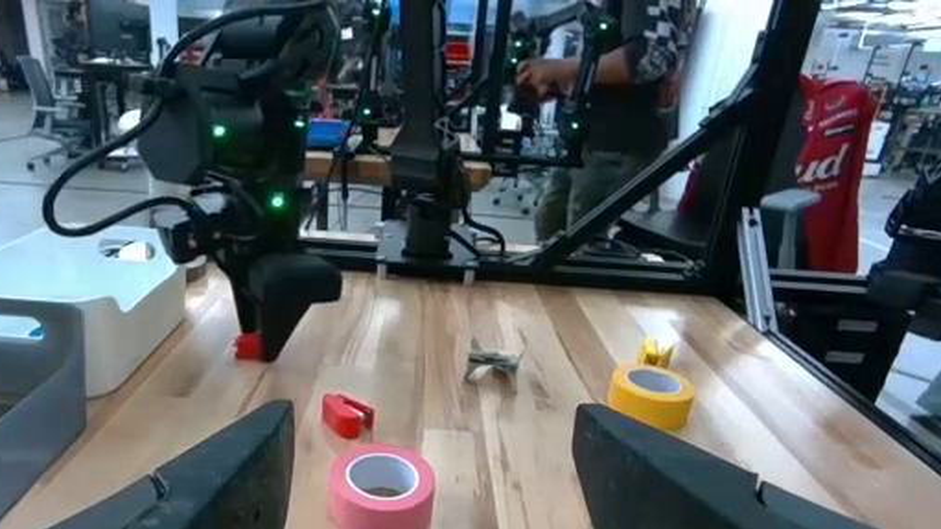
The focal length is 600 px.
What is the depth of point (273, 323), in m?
0.482
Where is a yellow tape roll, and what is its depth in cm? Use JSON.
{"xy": [652, 393], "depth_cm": 44.4}
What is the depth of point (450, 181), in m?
0.697
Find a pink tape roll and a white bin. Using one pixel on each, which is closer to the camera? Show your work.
Pink tape roll: at (382, 478), depth ≈ 34.7 cm
White bin: at (109, 273), depth ≈ 59.0 cm
Comparison: 34.7 < 59.0
Closer to the camera: pink tape roll
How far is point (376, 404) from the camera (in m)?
0.460
